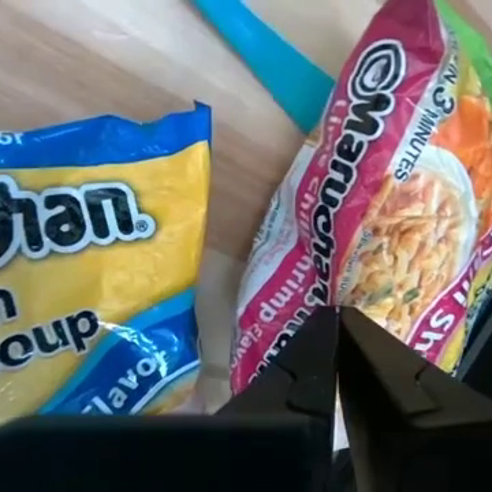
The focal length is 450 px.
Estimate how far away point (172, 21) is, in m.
0.111
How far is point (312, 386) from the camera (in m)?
0.066
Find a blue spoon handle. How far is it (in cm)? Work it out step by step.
Pixel: (267, 62)
Endpoints: (247, 68), (282, 37)
Apparent span = sqrt((282 - 247)**2 + (68 - 37)**2) = 47 px
Actual span ~ 1.3 cm
Depth = focal length * actual span / apparent span = 450 * 1.3 / 47 = 12.4 cm
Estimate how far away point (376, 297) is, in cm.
11.4
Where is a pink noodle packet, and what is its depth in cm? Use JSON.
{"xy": [418, 217], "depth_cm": 11.2}
